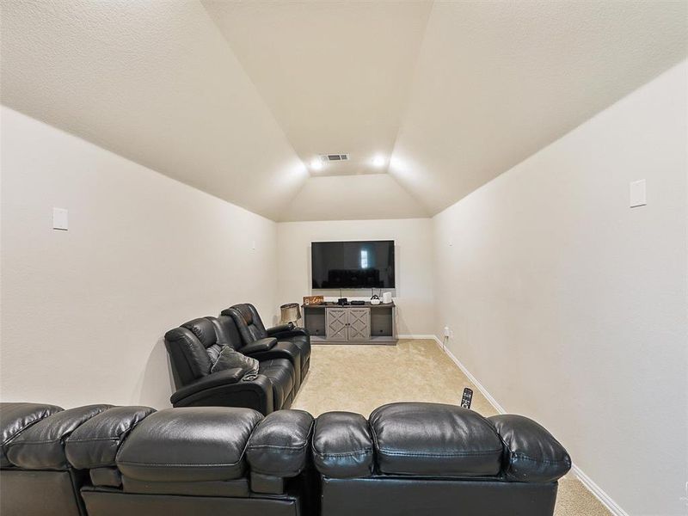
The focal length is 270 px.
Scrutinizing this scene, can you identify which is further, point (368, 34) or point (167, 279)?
point (167, 279)

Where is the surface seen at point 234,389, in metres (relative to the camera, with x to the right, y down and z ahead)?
(-0.91, 1.09, 2.27)

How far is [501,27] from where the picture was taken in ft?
4.80

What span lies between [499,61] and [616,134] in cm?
78

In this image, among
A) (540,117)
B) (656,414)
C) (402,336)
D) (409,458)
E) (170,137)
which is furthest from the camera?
(402,336)

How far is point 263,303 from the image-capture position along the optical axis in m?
5.01

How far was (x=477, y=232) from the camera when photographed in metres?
3.37

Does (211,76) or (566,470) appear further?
(211,76)

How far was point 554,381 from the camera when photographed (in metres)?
2.04

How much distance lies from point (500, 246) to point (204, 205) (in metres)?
3.31

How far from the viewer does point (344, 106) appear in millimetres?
2688

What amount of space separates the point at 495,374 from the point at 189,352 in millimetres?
3045

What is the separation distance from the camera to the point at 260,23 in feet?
5.65

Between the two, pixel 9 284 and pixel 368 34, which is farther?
pixel 368 34

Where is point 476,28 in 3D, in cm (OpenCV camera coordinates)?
(76, -131, 155)

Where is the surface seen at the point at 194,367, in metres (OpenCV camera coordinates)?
(-1.29, 0.95, 2.37)

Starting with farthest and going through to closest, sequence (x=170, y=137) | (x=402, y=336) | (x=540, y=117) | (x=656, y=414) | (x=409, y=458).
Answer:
(x=402, y=336), (x=170, y=137), (x=540, y=117), (x=656, y=414), (x=409, y=458)

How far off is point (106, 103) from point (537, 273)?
3.27m

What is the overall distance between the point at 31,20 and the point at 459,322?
4.68m

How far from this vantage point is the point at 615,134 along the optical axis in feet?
5.02

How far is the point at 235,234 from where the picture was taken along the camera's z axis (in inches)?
156

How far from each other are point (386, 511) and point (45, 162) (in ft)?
7.89

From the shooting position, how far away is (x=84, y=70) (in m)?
1.48
